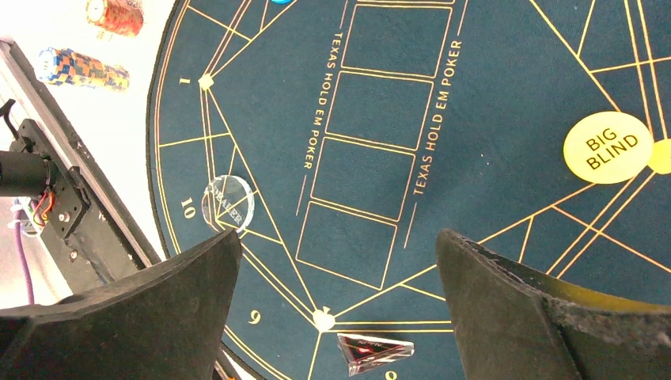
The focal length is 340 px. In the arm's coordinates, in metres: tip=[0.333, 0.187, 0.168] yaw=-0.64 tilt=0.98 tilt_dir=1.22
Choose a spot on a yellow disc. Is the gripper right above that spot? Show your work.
Yellow disc: pixel (608, 138)
Where the gripper would land: (410, 223)
Error right in the picture ~ 0.141 m
Error up in the picture ~ 0.060 m
Picture right, in the arm's axes = (cos(yaw), sin(yaw)) = (cos(-0.64), sin(-0.64)) = (0.802, -0.597)
Picture up, in the arm's axes = (-sin(yaw), cos(yaw)) = (0.597, 0.802)
Move = error right * picture right + error up * picture up = 0.141 * (0.802, -0.597) + 0.060 * (0.597, 0.802) = (0.149, -0.036) m
Target = tip + move = (0.333, 0.187) + (0.149, -0.036) = (0.482, 0.151) m
Length of the move = sqrt(0.149**2 + (-0.036)**2) = 0.153 m
Lined up (within 0.02 m)? 0.153 >= 0.02, so no
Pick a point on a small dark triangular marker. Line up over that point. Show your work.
Small dark triangular marker: pixel (369, 351)
Where the gripper would land: (410, 223)
Error right in the picture ~ -0.028 m
Error up in the picture ~ -0.102 m
Picture right, in the arm's axes = (cos(yaw), sin(yaw)) = (cos(-0.64), sin(-0.64)) = (0.802, -0.597)
Picture up, in the arm's axes = (-sin(yaw), cos(yaw)) = (0.597, 0.802)
Move = error right * picture right + error up * picture up = -0.028 * (0.802, -0.597) + (-0.102) * (0.597, 0.802) = (-0.083, -0.065) m
Target = tip + move = (0.333, 0.187) + (-0.083, -0.065) = (0.250, 0.122) m
Length of the move = sqrt((-0.083)**2 + (-0.065)**2) = 0.105 m
Lined up already (within 0.02 m)? 0.105 >= 0.02, so no
